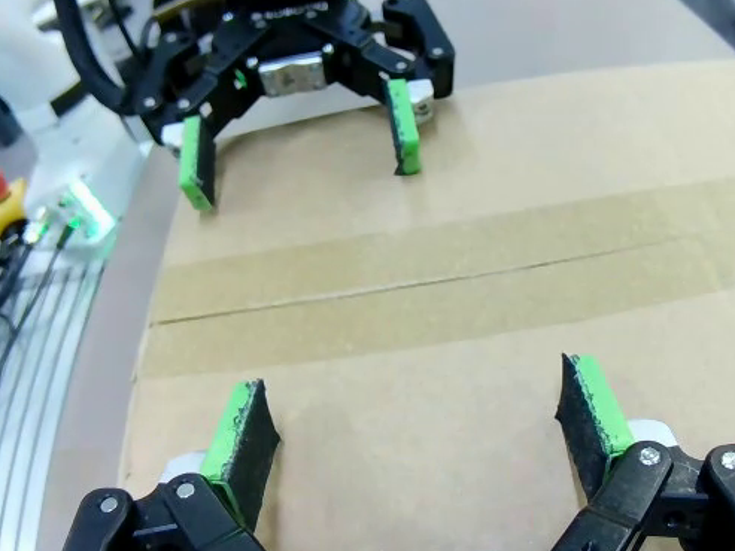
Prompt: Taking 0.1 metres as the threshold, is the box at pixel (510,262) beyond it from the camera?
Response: yes

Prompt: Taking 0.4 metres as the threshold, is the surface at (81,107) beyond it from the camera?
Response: yes

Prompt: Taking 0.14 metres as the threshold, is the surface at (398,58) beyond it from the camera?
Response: yes

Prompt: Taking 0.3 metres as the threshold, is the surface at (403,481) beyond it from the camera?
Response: no

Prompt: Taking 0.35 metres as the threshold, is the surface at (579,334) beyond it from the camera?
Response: no

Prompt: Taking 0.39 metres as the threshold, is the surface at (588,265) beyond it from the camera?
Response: no

